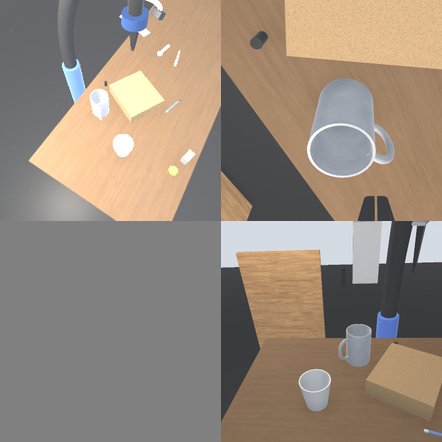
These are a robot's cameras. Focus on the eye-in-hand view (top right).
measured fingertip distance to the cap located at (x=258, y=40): 316 mm.
